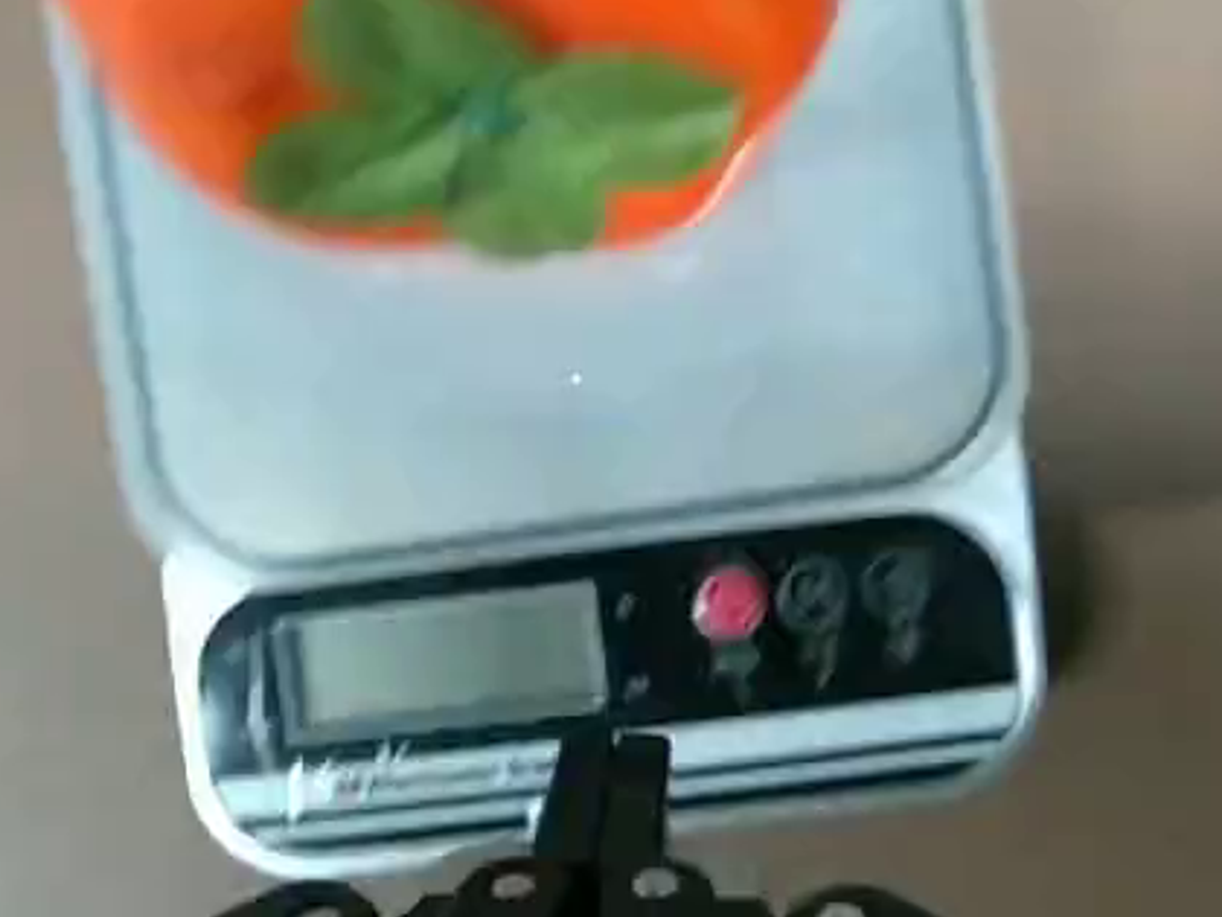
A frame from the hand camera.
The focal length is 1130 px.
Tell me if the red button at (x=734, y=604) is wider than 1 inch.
No.
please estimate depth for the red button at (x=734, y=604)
Roughly 0.197 metres.
